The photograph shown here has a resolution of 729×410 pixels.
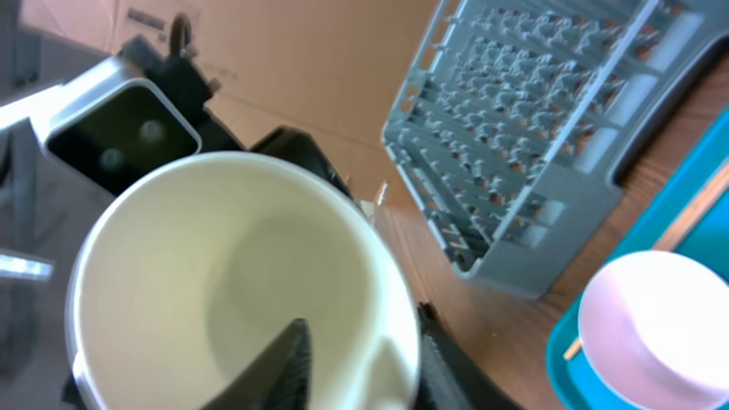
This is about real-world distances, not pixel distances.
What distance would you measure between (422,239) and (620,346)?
0.441m

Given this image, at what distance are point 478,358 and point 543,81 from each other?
39.4cm

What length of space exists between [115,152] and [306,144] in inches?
3.05

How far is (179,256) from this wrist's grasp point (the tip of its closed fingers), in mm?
64

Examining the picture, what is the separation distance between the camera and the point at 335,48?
0.856m

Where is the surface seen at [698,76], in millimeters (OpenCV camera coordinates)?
(318, -119, 345)

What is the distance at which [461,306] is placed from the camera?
1.892 ft

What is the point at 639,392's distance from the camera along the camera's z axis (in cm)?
28.7

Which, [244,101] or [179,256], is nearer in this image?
[179,256]

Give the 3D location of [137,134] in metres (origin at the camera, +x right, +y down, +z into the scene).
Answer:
(-0.089, -0.027, 0.146)

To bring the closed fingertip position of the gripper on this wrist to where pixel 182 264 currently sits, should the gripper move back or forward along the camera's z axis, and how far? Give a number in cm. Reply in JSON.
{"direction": "forward", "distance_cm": 2.3}

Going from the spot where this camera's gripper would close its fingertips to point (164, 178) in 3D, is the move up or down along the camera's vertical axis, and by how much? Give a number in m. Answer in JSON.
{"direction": "up", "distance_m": 0.041}

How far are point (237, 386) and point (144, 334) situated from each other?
2.66 inches

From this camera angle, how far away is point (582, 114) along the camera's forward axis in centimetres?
33.5

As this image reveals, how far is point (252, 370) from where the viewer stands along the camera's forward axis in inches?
2.60

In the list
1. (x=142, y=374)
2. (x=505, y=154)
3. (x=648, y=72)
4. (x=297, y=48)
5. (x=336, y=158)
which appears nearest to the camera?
(x=142, y=374)

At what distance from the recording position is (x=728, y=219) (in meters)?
0.296

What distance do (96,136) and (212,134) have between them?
0.044 meters

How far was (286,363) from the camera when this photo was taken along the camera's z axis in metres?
0.071

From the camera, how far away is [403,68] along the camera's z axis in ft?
2.951

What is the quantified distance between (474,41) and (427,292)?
49.0 centimetres

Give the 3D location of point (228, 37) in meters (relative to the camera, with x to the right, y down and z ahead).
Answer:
(-0.293, -0.367, 0.810)

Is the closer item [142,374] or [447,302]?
[142,374]

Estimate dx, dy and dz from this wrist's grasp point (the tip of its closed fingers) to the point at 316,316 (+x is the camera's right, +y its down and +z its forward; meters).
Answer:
(-0.016, 0.005, 0.034)

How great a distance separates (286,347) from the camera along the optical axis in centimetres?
7.6

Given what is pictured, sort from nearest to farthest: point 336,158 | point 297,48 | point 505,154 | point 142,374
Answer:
point 142,374
point 505,154
point 297,48
point 336,158

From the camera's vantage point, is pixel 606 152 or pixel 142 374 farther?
pixel 606 152
